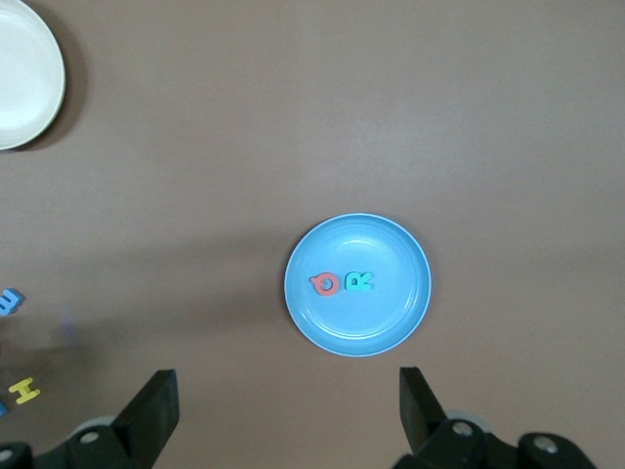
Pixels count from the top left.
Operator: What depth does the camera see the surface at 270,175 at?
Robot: 516 mm
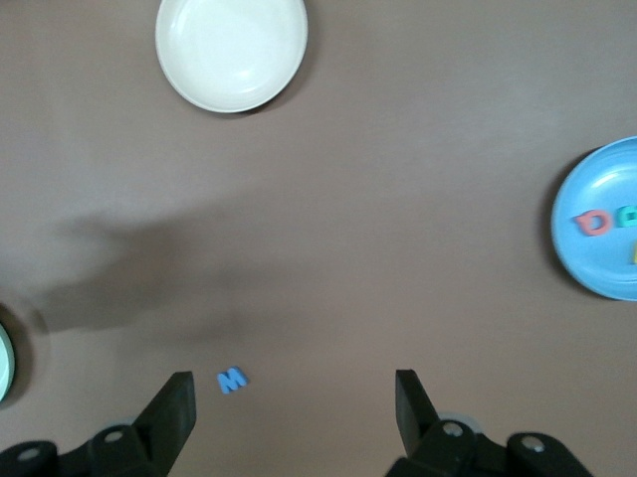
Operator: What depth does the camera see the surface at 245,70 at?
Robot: 513 mm
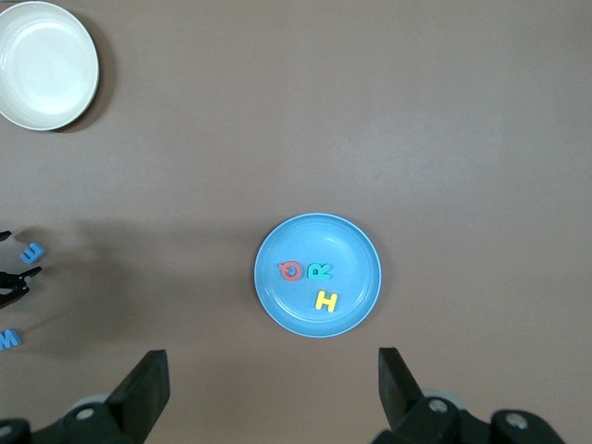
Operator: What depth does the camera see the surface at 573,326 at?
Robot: 552 mm
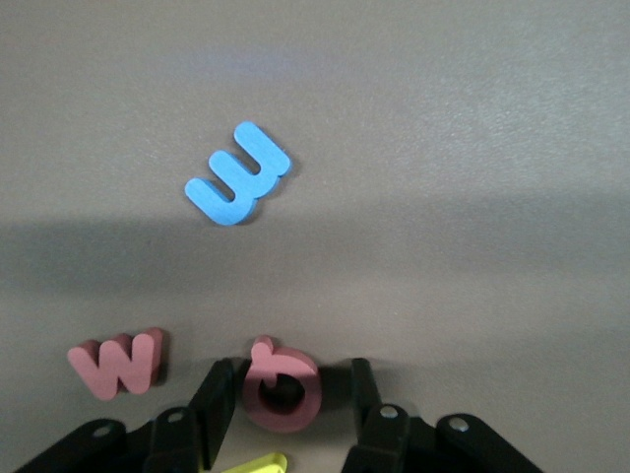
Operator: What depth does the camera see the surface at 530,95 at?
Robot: 140 mm
